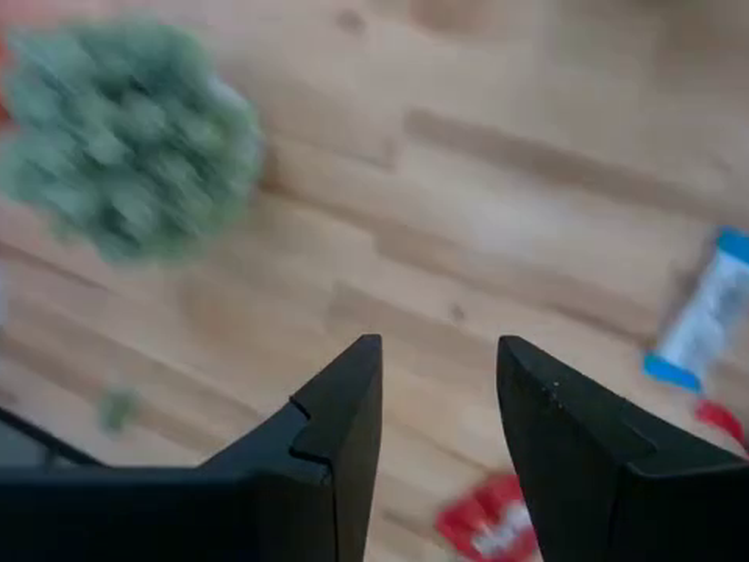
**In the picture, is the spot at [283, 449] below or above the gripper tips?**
Below

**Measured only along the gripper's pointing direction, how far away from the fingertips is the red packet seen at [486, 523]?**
19.2 centimeters

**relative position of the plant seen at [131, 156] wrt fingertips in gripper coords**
Left 15.0 centimeters, then up 2.3 centimeters, then forward 16.7 centimeters

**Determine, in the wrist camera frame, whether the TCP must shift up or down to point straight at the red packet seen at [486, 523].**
Down

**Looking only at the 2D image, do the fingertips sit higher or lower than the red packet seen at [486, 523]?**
Higher

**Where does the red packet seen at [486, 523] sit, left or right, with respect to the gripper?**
Right

